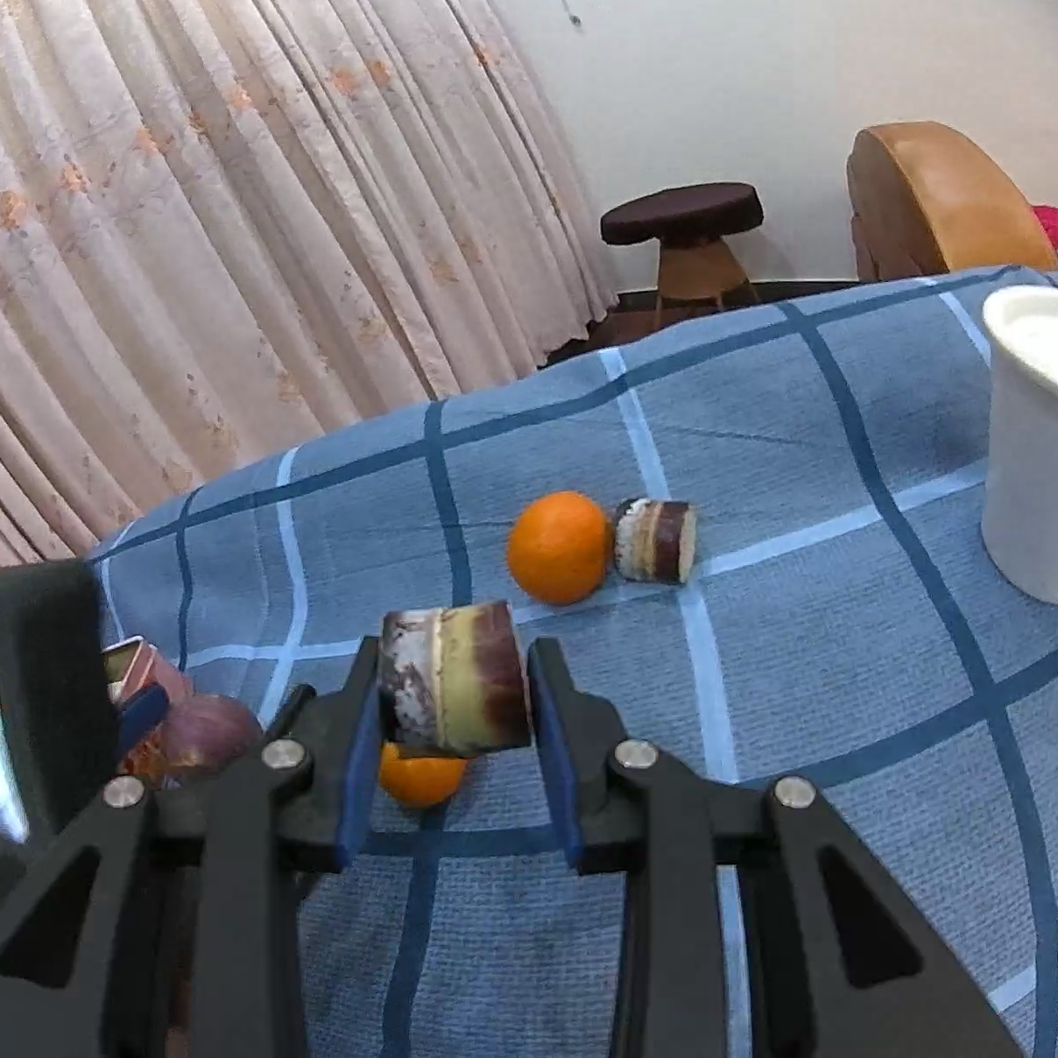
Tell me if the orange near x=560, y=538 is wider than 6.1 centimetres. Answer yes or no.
no
